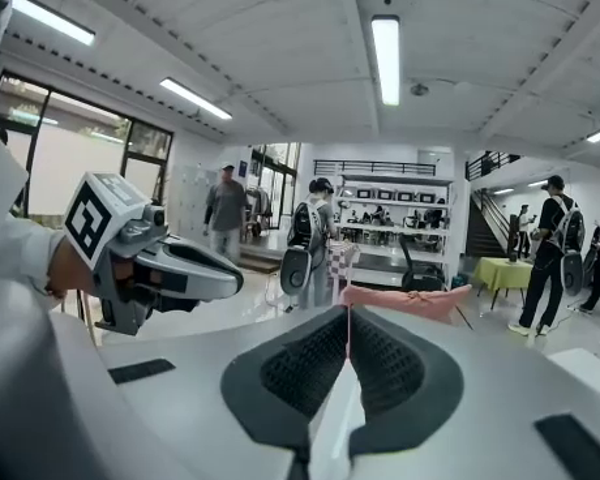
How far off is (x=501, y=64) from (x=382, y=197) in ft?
8.369

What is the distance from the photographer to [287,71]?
6.829 feet

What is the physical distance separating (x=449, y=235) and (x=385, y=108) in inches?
97.96

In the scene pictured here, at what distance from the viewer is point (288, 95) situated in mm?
2703

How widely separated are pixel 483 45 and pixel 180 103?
485.2cm

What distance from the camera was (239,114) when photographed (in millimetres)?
3514

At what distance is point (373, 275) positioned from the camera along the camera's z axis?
11.324ft

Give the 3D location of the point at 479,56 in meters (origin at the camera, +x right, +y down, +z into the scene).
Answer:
(1.740, -1.872, 0.946)

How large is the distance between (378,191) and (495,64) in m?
2.476

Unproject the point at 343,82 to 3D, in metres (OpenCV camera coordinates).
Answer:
(0.493, -2.120, 2.131)

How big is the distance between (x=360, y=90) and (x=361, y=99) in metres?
0.250

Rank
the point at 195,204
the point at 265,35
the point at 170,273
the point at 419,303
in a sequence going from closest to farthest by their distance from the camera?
the point at 170,273, the point at 419,303, the point at 265,35, the point at 195,204

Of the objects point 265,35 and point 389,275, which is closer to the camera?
point 265,35

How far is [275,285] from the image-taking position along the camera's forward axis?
345.5 cm

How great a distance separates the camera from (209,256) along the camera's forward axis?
25.4 cm

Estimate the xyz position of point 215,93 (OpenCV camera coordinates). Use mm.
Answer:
(-1544, -2348, 2787)

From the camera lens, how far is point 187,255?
0.826ft

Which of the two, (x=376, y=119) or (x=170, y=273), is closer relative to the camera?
(x=170, y=273)

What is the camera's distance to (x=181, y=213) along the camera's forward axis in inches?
155.85

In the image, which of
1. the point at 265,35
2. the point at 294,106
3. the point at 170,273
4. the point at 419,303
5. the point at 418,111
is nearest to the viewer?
the point at 170,273

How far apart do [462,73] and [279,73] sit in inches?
93.23

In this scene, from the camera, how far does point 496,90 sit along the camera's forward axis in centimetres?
125.9
